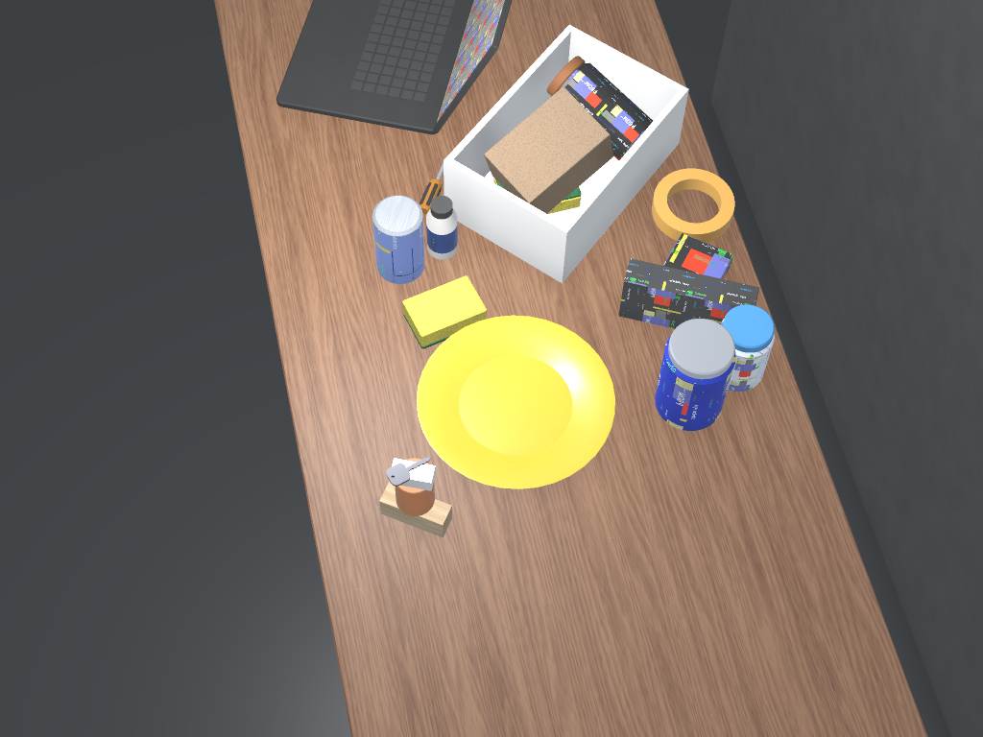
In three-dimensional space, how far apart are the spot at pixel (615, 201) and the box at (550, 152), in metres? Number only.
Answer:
0.12
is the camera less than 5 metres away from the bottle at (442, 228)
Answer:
yes
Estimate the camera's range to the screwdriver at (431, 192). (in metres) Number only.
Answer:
2.24
